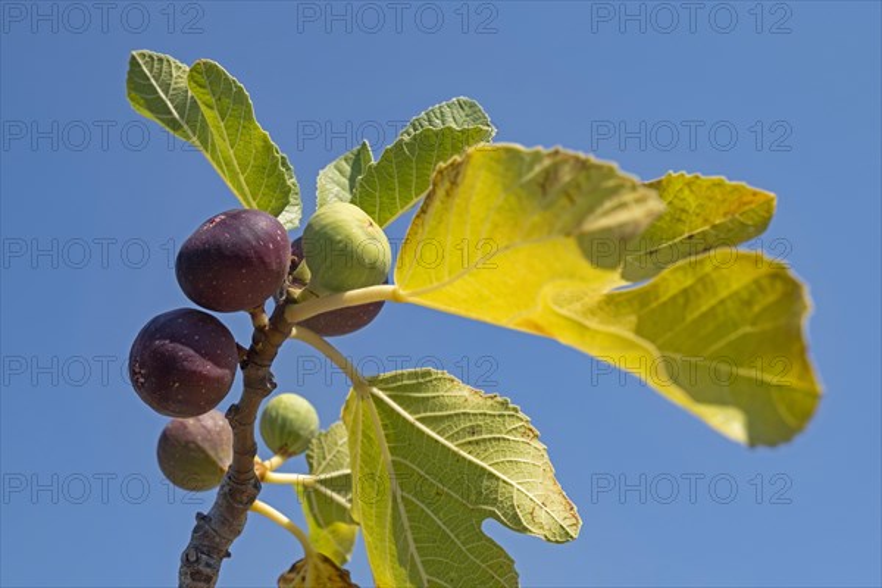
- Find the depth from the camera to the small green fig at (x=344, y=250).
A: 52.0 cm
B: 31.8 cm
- A
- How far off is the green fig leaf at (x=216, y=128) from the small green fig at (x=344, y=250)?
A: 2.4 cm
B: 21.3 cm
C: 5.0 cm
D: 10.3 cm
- D
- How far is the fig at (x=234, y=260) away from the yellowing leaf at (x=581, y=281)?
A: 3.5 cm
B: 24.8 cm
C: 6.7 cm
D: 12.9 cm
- D
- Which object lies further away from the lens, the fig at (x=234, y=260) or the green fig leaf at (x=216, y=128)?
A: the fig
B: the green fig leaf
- B
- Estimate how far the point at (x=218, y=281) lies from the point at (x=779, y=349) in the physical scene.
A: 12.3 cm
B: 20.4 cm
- B
